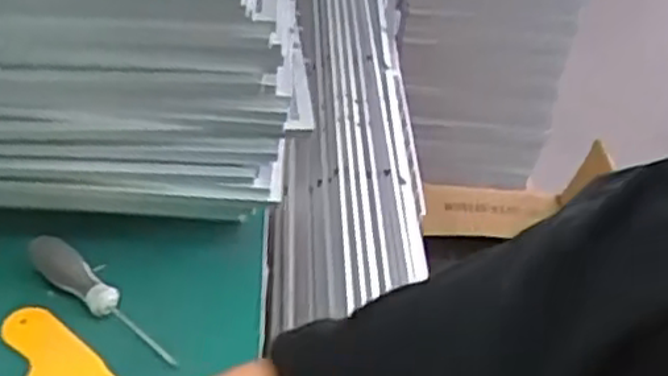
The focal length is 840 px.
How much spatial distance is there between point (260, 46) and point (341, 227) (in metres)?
0.496

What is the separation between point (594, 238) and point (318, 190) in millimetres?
687

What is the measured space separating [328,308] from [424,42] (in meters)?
0.692

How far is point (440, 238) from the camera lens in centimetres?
124.2

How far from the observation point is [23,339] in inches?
23.11

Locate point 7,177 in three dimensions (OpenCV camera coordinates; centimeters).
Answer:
(-24.1, -0.8, 60.1)

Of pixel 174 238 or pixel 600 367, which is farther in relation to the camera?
pixel 174 238

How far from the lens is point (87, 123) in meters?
0.578

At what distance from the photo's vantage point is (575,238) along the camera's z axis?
11.43 inches

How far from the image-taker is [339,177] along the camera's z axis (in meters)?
0.975

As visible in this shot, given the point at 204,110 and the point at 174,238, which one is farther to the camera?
the point at 174,238

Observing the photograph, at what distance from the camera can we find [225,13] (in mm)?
523

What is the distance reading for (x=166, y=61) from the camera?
553 mm

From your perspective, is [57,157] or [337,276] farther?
[337,276]

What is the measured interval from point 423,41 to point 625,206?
1.337 metres

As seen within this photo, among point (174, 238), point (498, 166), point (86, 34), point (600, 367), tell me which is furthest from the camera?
point (498, 166)

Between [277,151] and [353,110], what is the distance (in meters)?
0.456

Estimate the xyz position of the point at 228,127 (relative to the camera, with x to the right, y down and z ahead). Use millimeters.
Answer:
(-76, -44, 601)

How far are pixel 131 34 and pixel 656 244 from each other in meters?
0.367

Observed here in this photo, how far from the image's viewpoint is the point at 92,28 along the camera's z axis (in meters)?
0.523

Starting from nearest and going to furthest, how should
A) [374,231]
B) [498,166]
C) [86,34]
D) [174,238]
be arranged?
[86,34], [174,238], [374,231], [498,166]

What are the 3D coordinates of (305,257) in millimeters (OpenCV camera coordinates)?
(-36, 86, 1025)

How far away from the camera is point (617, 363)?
0.265 m
